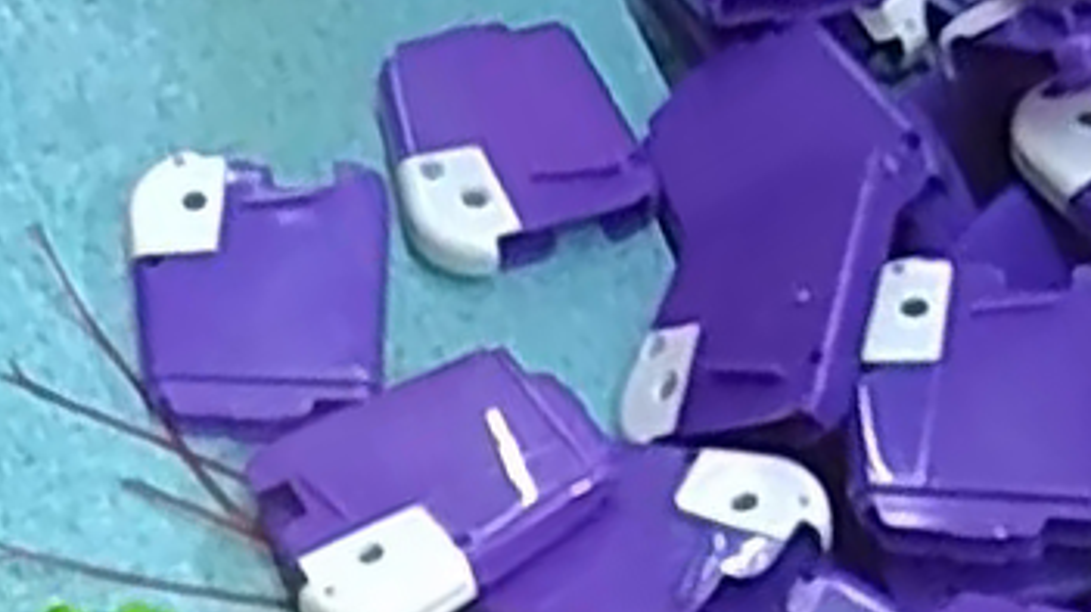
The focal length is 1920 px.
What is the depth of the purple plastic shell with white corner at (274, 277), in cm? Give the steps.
Opposite edges: (251, 162), (251, 436)
Real size: about 5.4 cm
Apparent size = 436 - 162 = 274 px
Distance from the camera = focal length * real size / apparent size = 1920 * 5.4 / 274 = 37.8 cm
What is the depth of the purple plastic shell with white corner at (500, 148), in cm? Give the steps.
Opposite edges: (400, 226), (638, 136)
Real size: about 5.4 cm
Apparent size = sqrt((638 - 400)^2 + (226 - 136)^2) = 254 px
Distance from the camera = focal length * real size / apparent size = 1920 * 5.4 / 254 = 40.8 cm
